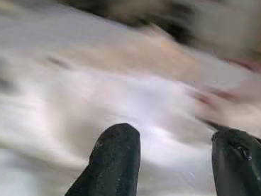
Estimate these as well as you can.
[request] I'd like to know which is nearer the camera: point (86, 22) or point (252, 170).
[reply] Point (252, 170).
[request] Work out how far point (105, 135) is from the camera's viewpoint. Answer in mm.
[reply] 90mm.
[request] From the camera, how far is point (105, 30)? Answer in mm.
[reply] 832mm.
